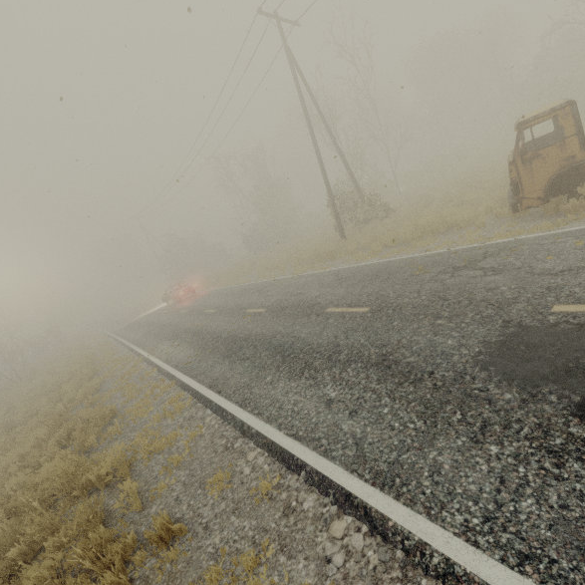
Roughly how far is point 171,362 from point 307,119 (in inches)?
550

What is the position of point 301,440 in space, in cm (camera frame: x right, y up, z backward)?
(12, -213, -452)

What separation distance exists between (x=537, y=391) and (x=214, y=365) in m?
7.32

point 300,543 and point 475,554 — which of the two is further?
point 300,543

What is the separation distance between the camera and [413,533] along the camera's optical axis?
2.80 meters

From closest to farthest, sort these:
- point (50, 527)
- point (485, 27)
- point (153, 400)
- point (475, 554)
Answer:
point (475, 554) < point (50, 527) < point (153, 400) < point (485, 27)

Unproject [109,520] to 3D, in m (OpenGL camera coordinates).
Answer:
(-2.96, -3.68, -5.04)

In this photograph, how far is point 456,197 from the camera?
13904 mm

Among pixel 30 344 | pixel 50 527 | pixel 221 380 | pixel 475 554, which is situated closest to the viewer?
pixel 475 554

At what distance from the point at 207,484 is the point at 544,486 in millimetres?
4229

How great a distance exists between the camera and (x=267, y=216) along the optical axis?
32346mm

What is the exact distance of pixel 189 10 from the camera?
542 centimetres

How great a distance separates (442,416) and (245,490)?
9.20 ft

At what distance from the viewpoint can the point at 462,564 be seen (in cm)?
245

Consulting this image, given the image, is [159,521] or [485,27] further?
[485,27]

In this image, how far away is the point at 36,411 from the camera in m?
12.9

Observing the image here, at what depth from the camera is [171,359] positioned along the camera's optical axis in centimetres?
1152

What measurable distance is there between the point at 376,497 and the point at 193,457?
3612mm

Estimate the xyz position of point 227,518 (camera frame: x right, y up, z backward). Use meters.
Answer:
(-0.84, -2.91, -4.03)

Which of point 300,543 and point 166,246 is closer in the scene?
point 300,543

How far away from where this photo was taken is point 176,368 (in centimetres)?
1030

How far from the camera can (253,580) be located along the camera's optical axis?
122 inches

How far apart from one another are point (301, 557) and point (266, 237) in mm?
32689
